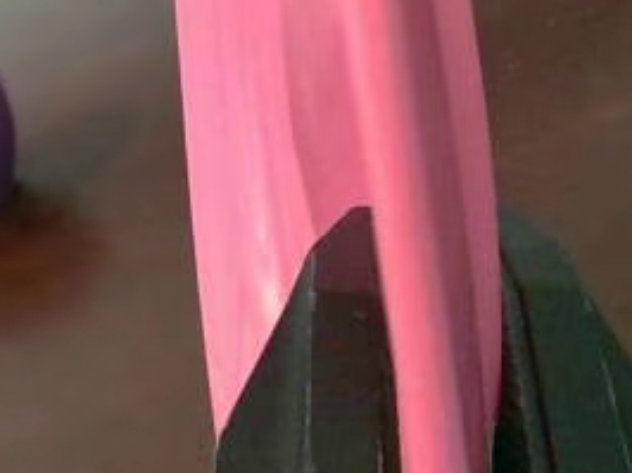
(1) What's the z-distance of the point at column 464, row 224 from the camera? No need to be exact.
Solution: Approximately 0.07 meters.
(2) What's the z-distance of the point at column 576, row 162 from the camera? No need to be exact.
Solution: Approximately 0.35 meters.
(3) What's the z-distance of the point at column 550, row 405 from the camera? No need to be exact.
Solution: Approximately 0.07 meters.
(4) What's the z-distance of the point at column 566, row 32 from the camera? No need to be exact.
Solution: Approximately 0.42 meters.
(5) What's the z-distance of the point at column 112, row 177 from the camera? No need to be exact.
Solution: Approximately 0.48 meters.
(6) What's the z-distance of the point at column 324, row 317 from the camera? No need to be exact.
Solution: Approximately 0.08 meters.
